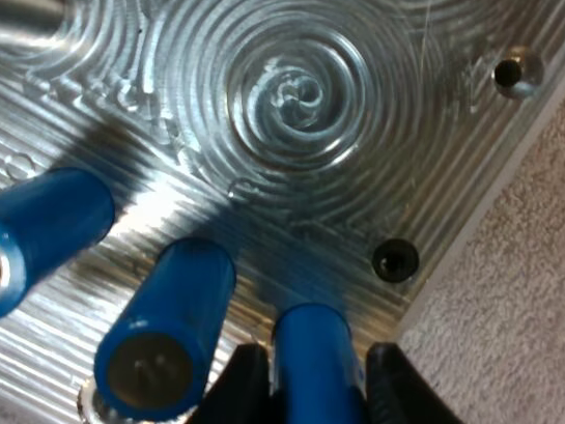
### Work out how far the surface at (375, 315) is from the camera's viewpoint. A rough figure will do.
14 centimetres

### What depth would a depth sensor at the camera report for the surface at (335, 92)? A rough figure will do.
13 centimetres

### Looking at this photo, what's the depth of the blue cylinder at pixel (309, 337)? A rough figure will do.
12 centimetres

### How far does the surface at (499, 341) sit from the blue cylinder at pixel (309, 337)? A rough figure will do.
11 centimetres

### Compute the depth of the surface at (141, 120) in camera coordinates. A rough figure will do.
13 centimetres

